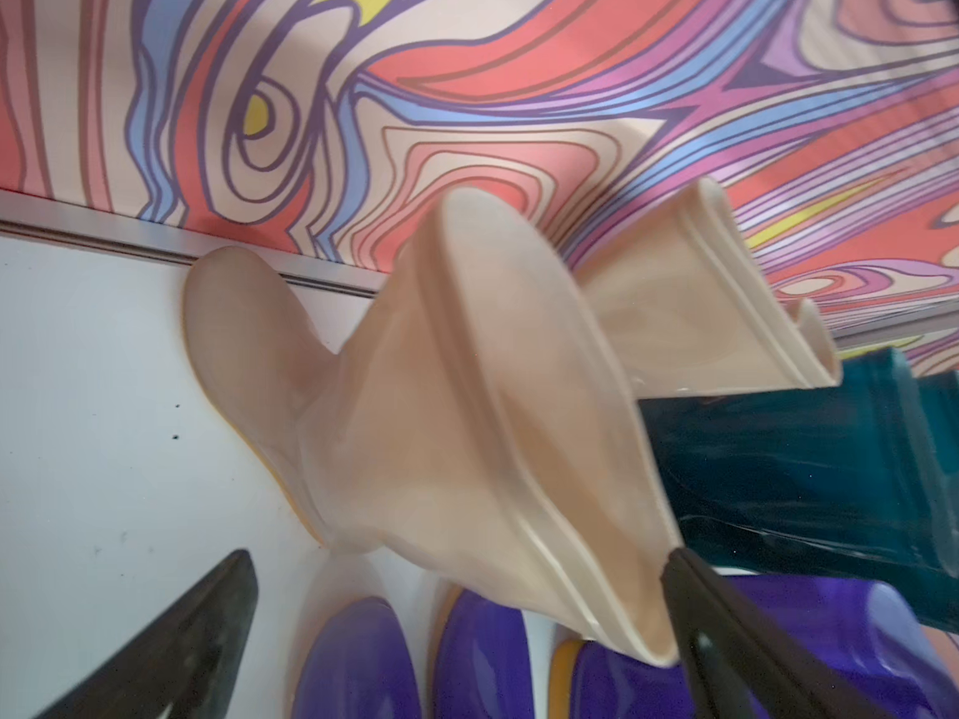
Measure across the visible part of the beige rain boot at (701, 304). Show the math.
Real size ≈ 14.1 cm
Edge pixels: (653, 209), (746, 391)
Apparent size = √((746 − 653)² + (391 − 209)²) = 204 px
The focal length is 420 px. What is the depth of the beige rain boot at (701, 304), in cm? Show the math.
Depth = focal length × real size / apparent size = 420 × 14.1 / 204 = 29.0 cm
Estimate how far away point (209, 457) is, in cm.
30.8
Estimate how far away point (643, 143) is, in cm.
30.8
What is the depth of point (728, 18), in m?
0.226
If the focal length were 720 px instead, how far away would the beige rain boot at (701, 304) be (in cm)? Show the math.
Depth = focal length × real size / apparent size = 720 × 14.1 / 204 = 49.8 cm
